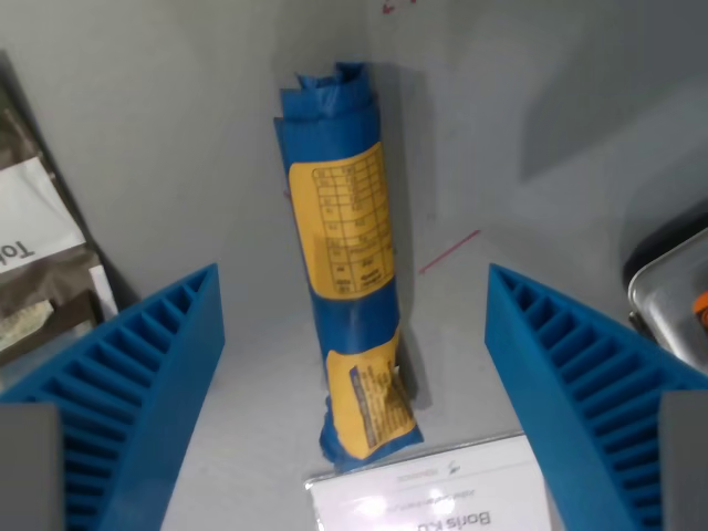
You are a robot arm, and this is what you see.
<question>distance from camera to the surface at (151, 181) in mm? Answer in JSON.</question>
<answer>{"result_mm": 249}</answer>
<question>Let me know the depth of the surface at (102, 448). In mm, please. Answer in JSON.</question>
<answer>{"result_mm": 102}</answer>
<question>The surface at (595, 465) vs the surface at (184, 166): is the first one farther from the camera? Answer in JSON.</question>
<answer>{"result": false}</answer>
